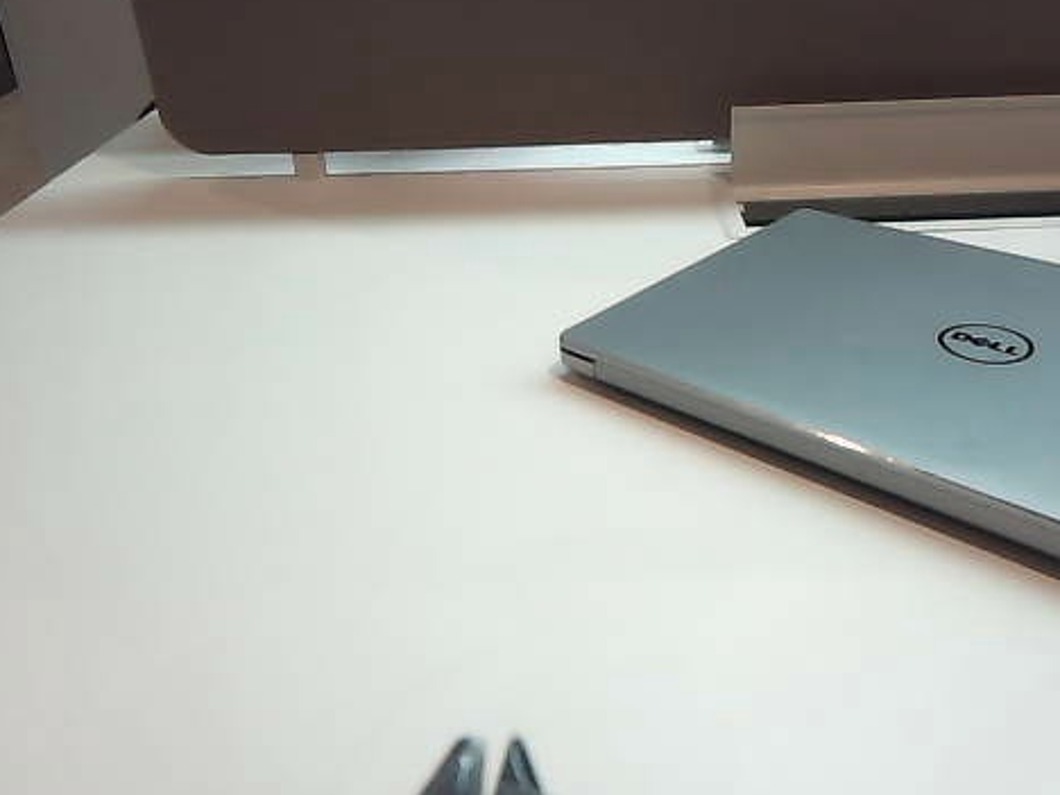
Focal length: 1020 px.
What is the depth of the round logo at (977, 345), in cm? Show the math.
Physical size ~ 4.1 cm
Opposite edges: (941, 345), (1033, 345)
Size in the image = 1033 - 941 = 92 px
Depth = focal length * physical size / size in the image = 1020 * 4.1 / 92 = 45.5 cm
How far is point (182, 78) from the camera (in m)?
0.764
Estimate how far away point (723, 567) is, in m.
0.368
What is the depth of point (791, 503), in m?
0.400
